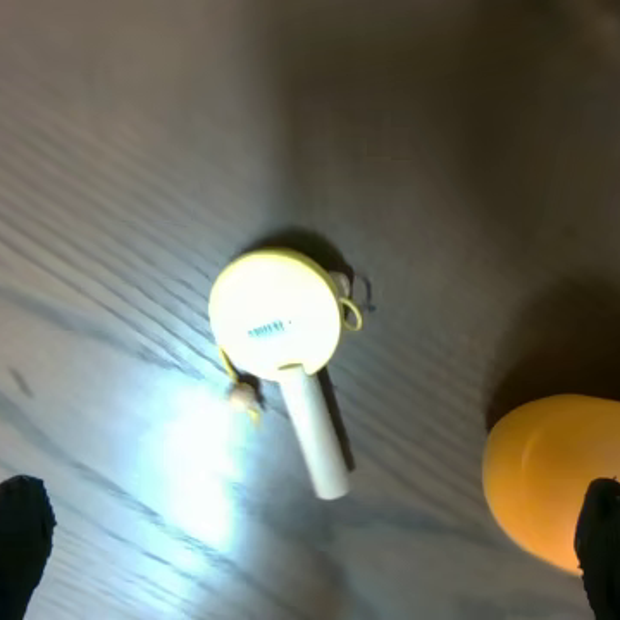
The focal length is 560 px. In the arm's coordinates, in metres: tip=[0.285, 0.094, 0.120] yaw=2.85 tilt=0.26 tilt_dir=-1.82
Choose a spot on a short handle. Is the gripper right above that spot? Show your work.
Short handle: pixel (303, 395)
Going straight down, the gripper lands at: (307, 342)
Offset right in the image ≈ -0.002 m
Offset up in the image ≈ -0.022 m
Image right, in the arm's axes = (cos(yaw), sin(yaw)) = (cos(2.85), sin(2.85)) = (-0.958, 0.287)
Image up, in the arm's axes = (-sin(yaw), cos(yaw)) = (-0.287, -0.958)
Move = offset right × image right + offset up × image up = -0.002 × (-0.958, 0.287) + (-0.022) × (-0.287, -0.958) = (0.008, 0.021) m
Target = tip + move = (0.285, 0.094) + (0.008, 0.021) = (0.293, 0.115) m
Length of the move = √(0.008² + 0.021²) = 0.022 m
Lined up (within 0.02 m)? 0.022 ≥ 0.02, so no
